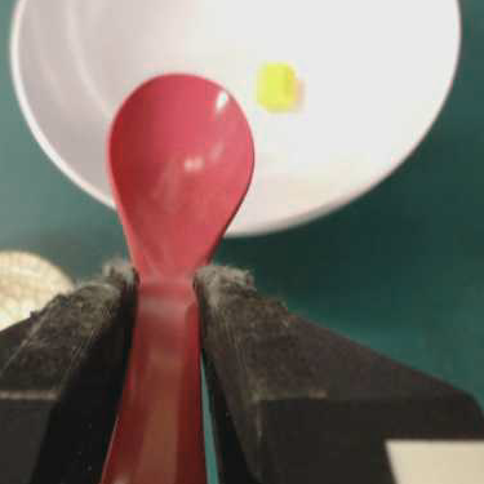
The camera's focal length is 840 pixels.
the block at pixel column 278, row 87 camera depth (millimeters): 340
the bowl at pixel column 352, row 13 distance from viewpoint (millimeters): 337
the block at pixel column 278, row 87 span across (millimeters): 18
